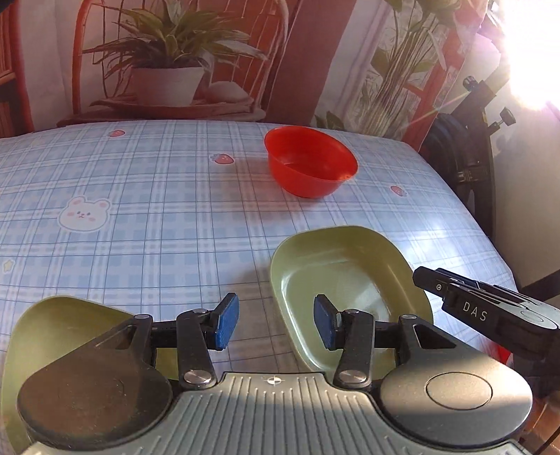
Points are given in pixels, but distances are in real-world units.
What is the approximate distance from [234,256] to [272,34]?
394 mm

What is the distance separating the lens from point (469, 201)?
60.6cm

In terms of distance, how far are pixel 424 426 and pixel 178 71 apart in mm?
511

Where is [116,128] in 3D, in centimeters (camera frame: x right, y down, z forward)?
(-24.3, -15.1, 31.8)

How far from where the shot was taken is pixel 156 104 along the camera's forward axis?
1.355ft

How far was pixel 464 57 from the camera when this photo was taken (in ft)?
1.449

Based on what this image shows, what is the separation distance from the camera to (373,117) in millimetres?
563

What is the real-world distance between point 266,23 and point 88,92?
13.51 inches

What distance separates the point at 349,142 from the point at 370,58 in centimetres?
21.4

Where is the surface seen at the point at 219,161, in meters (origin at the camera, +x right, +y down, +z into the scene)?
(-0.073, -0.080, 0.307)

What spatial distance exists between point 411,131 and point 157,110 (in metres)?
0.611

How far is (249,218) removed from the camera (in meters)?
0.260

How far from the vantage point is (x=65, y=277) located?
0.541ft

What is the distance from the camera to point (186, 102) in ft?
1.413

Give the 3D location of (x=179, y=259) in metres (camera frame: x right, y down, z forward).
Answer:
(-0.085, 0.027, 0.209)

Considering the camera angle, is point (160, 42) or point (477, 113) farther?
point (477, 113)

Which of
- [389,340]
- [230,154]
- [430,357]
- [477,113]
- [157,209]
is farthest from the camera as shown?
[477,113]

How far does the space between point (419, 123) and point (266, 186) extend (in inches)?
21.22

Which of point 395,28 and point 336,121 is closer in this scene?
point 395,28

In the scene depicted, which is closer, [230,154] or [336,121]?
[230,154]

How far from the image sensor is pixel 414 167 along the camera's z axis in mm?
443

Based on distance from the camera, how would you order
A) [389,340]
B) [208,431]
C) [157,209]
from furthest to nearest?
1. [157,209]
2. [389,340]
3. [208,431]

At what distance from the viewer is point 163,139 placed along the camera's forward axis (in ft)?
1.043
